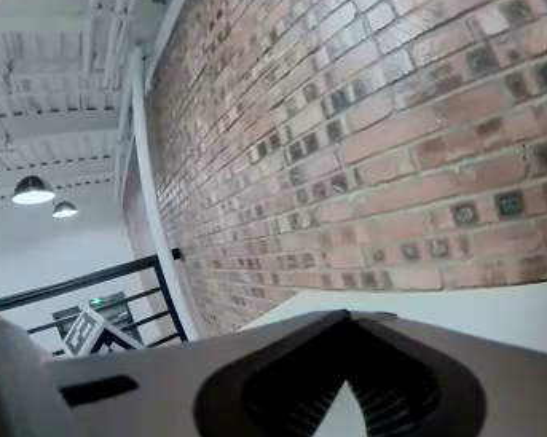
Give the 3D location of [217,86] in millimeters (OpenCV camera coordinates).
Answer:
(-253, -529, 936)

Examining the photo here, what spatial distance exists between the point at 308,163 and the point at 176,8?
1550mm

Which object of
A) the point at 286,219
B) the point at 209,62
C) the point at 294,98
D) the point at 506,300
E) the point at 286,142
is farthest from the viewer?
the point at 209,62

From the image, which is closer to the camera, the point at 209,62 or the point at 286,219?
the point at 286,219

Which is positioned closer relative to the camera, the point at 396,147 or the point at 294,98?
the point at 396,147

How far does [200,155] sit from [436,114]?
1.082 meters

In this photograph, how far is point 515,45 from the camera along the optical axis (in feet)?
0.613

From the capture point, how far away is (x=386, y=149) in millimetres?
426

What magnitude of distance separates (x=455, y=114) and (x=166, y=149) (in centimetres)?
176.7

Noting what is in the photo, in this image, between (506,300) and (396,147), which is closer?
(506,300)

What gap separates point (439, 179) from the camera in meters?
0.354

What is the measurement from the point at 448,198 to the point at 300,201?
396mm

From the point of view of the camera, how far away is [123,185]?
14.043 ft

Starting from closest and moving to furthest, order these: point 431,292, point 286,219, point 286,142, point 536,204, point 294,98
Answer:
point 536,204, point 431,292, point 294,98, point 286,142, point 286,219

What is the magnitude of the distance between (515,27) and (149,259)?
2125 millimetres

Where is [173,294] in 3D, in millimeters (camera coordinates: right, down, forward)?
(-704, 520, 1689)

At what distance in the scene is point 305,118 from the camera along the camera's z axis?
0.585 metres

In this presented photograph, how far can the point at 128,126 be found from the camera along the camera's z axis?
113.52 inches

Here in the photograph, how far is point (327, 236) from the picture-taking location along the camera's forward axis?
24.22 inches

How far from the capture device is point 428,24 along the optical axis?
28.9cm

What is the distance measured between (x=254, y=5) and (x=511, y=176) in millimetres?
909

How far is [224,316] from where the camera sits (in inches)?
57.37

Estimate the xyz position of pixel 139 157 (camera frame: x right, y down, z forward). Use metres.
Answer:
(-0.963, -0.405, 1.671)
